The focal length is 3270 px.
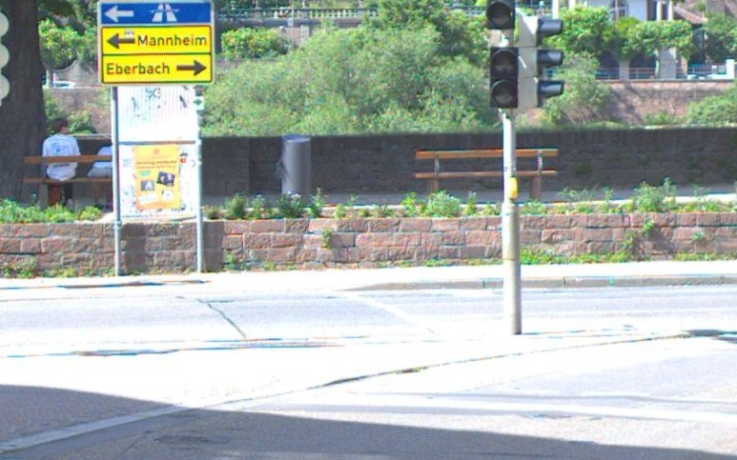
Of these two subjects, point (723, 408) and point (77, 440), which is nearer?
point (77, 440)

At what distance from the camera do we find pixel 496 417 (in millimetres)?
22140

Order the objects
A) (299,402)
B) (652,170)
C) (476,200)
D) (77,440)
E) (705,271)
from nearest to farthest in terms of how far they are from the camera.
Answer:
1. (77,440)
2. (299,402)
3. (705,271)
4. (476,200)
5. (652,170)

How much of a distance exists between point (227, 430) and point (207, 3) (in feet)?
72.4

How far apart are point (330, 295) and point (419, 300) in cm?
152

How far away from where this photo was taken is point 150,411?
73.5ft

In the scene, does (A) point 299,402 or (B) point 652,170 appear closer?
(A) point 299,402

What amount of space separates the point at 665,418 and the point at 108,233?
21.0m

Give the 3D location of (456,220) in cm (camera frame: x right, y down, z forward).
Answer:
(116, -13, 4323)

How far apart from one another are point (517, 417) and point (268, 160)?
29314mm

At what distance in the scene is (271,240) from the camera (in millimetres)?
42861

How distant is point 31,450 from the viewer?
19591 mm

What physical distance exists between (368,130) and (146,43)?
10.5 m

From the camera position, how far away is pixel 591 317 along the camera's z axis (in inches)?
1285

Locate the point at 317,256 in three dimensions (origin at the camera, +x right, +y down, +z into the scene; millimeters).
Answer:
(-684, 346, 43049)

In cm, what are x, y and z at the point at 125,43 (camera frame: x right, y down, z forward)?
(-314, -240, 4225)

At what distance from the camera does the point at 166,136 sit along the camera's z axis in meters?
43.0

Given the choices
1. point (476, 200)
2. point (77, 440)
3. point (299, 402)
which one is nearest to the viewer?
point (77, 440)

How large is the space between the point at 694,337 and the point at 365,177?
23.2m

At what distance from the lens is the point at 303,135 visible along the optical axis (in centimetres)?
5225

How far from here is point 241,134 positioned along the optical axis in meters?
51.2

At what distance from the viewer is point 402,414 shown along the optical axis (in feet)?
73.8

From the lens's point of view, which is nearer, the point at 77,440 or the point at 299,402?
the point at 77,440
